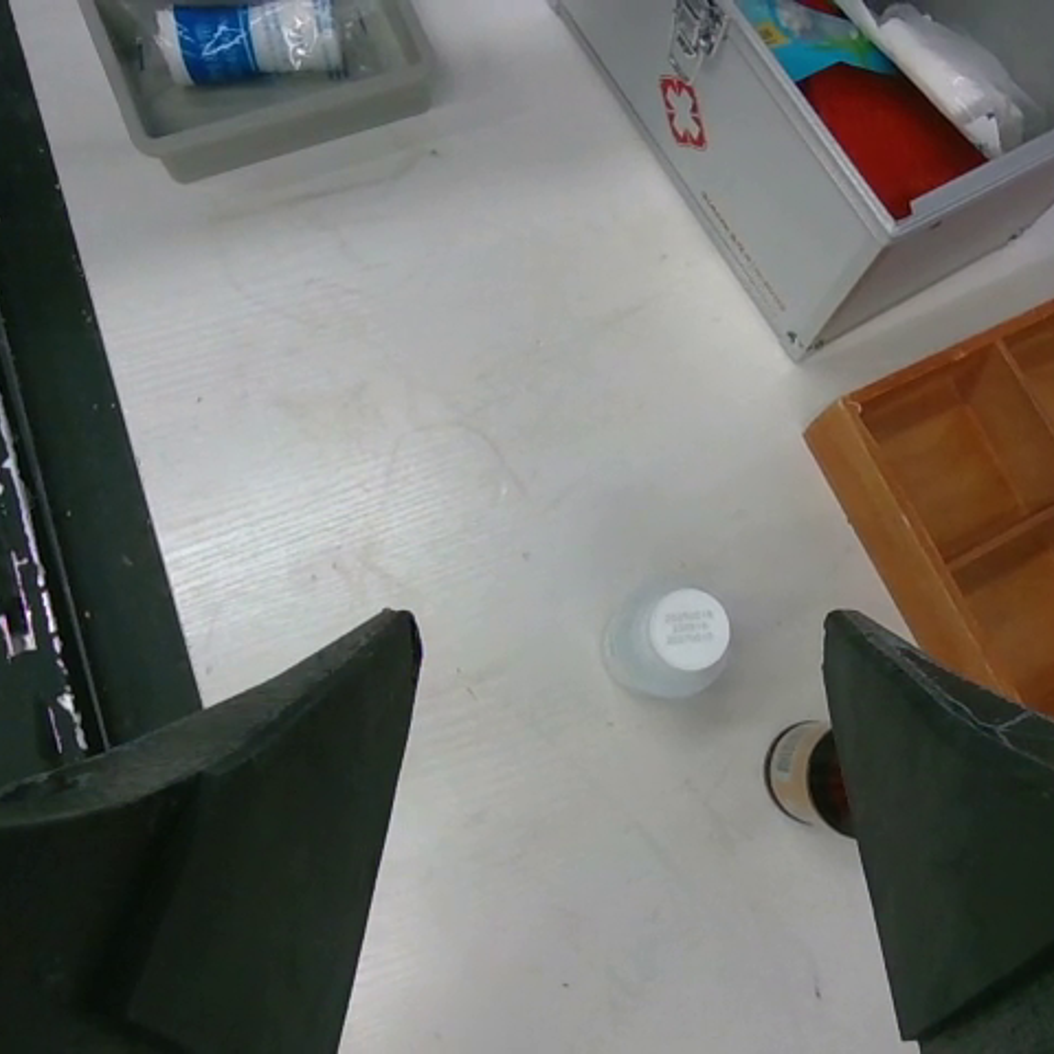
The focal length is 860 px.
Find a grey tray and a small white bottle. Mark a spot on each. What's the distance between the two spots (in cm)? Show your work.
Grey tray: pixel (203, 132), depth ~ 38.5 cm
Small white bottle: pixel (666, 642), depth ~ 29.3 cm
Difference across the image ~ 30.0 cm
Depth difference = 38.5 - 29.3 = 9.2 cm
Total distance = sqrt(difference across the image**2 + depth difference**2) = sqrt(30.0**2 + 9.2**2) = 31.4 cm
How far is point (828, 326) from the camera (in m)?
0.400
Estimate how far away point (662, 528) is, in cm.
40.4
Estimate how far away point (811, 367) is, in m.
0.434
